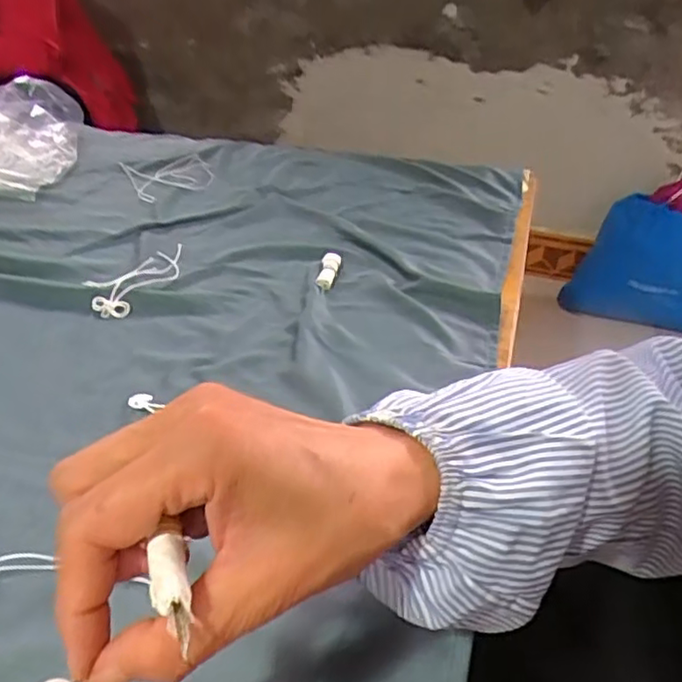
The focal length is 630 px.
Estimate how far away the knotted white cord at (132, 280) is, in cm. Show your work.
Edges: (91, 306), (180, 269)
Actual span ≈ 10.2 cm
Span in pixels = sqrt((180 - 91)^2 + (306 - 269)^2) = 96 px
Depth = focal length * actual span / span in pixels = 630 * 10.2 / 96 = 66.9 cm
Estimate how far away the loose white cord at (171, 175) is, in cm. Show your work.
Edges: (131, 183), (212, 173)
Actual span ≈ 11.9 cm
Span in pixels = sqrt((212 - 131)^2 + (183 - 173)^2) = 82 px
Depth = focal length * actual span / span in pixels = 630 * 11.9 / 82 = 91.4 cm
